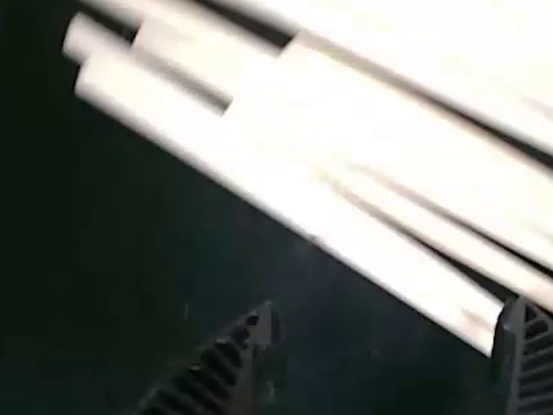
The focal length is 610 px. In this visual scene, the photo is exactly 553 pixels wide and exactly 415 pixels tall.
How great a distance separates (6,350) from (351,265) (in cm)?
8.5

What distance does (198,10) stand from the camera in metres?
0.122

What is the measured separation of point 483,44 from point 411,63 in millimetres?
14

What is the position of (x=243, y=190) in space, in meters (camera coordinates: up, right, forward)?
(0.004, -0.007, 0.134)

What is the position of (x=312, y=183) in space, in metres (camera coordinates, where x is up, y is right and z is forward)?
(0.005, 0.008, 0.132)

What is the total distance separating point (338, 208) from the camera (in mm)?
134

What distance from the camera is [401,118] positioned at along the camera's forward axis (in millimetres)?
127

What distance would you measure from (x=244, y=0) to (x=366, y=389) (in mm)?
94

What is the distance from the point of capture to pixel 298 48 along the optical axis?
123 mm

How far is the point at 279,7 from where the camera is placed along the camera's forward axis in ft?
0.393

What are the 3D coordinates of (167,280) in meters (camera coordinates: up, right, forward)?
(-0.017, -0.025, 0.142)

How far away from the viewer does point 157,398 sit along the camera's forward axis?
101mm

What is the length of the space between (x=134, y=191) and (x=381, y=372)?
73 mm

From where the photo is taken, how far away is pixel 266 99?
127 mm

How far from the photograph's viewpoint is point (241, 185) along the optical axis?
134mm

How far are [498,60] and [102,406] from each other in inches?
4.81

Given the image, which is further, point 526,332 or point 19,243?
point 19,243

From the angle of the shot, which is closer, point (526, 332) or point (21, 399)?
point (526, 332)

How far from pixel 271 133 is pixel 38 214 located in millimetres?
54

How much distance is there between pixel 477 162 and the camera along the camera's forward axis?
0.129m
